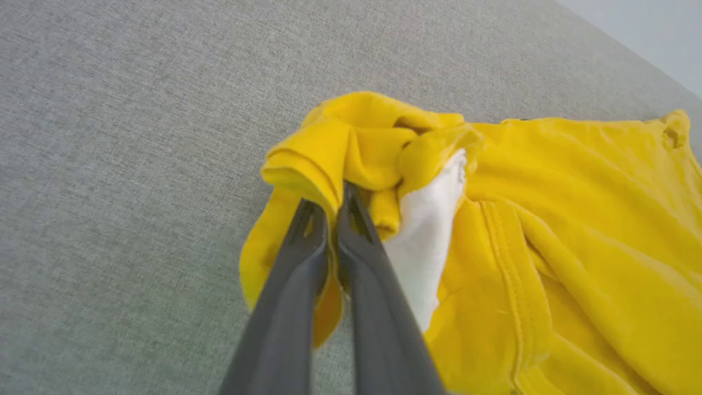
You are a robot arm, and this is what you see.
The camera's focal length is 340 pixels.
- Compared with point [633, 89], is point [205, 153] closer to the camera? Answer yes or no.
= Yes.
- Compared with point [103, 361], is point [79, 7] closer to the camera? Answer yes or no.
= No.
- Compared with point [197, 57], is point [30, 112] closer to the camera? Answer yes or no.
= Yes.
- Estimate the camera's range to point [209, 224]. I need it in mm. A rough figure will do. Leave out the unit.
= 131
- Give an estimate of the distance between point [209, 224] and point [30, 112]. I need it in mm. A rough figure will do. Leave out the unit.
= 86
